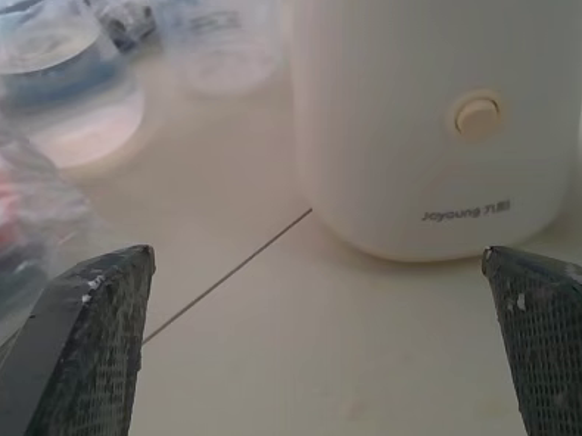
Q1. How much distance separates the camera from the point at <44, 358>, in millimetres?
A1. Looks like 63 millimetres.

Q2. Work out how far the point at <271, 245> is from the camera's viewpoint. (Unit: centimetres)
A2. About 31.4 centimetres.

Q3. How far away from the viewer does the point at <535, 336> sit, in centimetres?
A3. 8.7 centimetres, roughly.

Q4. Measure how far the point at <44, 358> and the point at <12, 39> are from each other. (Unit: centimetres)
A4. Best guess: 31.2 centimetres.

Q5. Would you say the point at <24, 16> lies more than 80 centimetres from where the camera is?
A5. no

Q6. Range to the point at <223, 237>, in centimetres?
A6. Around 32.3 centimetres.

